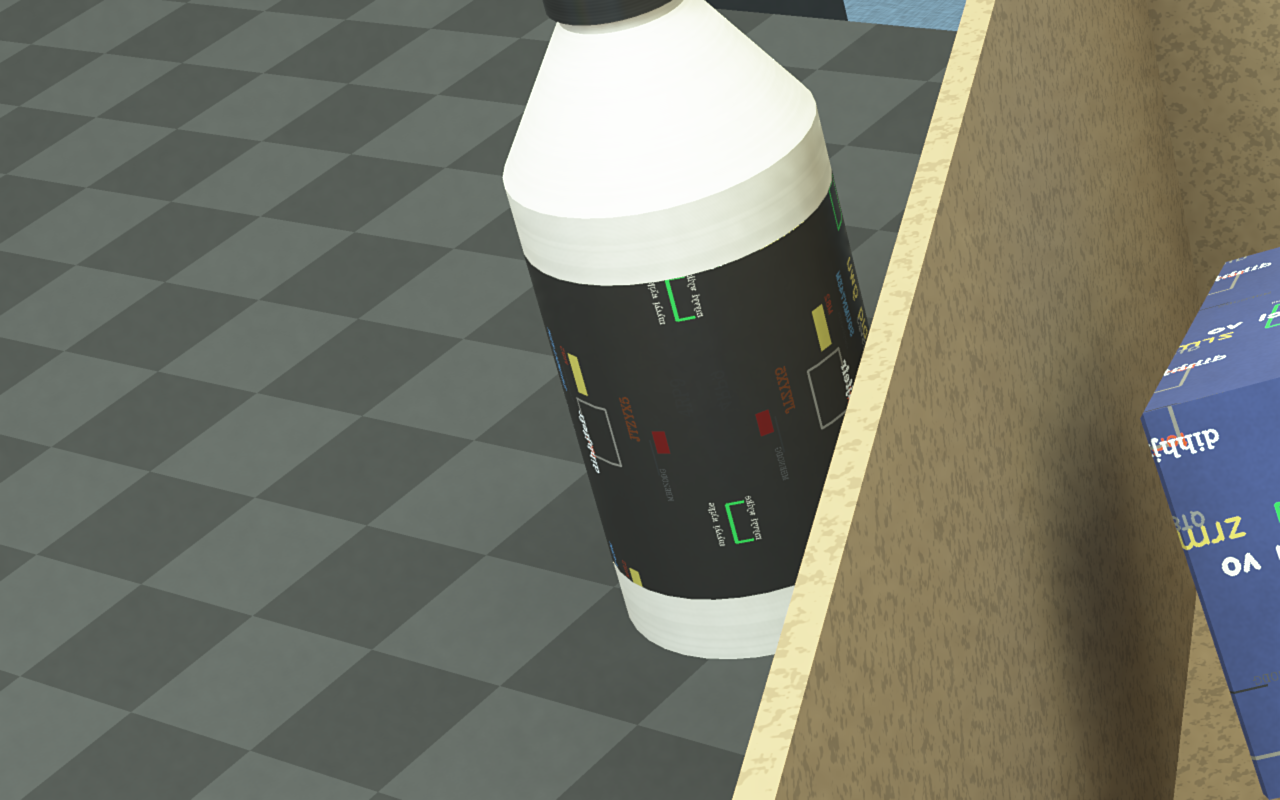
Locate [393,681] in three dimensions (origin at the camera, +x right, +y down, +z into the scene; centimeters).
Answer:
(-5.3, 6.0, 69.7)

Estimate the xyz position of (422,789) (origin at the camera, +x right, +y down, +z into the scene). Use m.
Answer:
(-0.044, 0.079, 0.659)

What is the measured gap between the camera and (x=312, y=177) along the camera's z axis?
943 mm

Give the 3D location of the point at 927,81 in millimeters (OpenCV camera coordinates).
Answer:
(79, -88, 898)

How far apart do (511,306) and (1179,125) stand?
0.220 m

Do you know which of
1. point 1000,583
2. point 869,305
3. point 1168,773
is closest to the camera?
point 1000,583

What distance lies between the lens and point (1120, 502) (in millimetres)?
569

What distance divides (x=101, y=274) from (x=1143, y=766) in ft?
1.441

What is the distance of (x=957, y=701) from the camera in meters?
0.426

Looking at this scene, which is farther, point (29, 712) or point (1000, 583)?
point (29, 712)

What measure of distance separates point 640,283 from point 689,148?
0.028 m

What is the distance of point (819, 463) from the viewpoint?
0.655 m

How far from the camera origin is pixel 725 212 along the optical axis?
0.624 m

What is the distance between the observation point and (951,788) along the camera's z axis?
41.7 cm

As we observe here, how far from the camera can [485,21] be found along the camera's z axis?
40.01 inches

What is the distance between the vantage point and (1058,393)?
52.1 centimetres

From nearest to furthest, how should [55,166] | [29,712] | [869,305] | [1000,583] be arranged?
[1000,583]
[29,712]
[869,305]
[55,166]

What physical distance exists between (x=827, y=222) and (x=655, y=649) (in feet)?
0.333

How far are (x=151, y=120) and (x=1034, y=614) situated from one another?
1.907 feet

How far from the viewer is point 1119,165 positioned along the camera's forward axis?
60.7cm

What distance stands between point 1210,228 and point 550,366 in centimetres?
18.7

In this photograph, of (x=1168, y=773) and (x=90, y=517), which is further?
(x=90, y=517)
